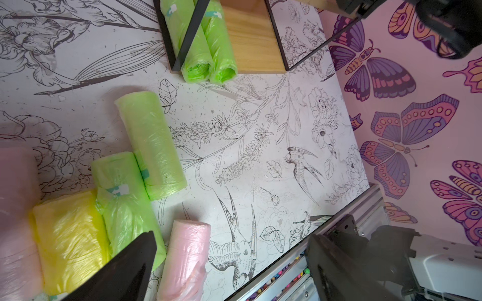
If I'm looking through this camera, how far away is the lime green roll at 194,73? 0.277 meters.
The lime green roll at 194,73: how far above or below the gripper axis, as the wrist camera sees it? 0.064 meters up.
alignment move for the pink roll at 183,278? 0.059 meters left; 0.133 meters down.
Which way should the end effector shift to line up with the lime green roll at 194,73, left or right? Left.
Looking down the gripper's axis, how far ahead of the tips is the pink roll at 183,278? 0.051 meters.
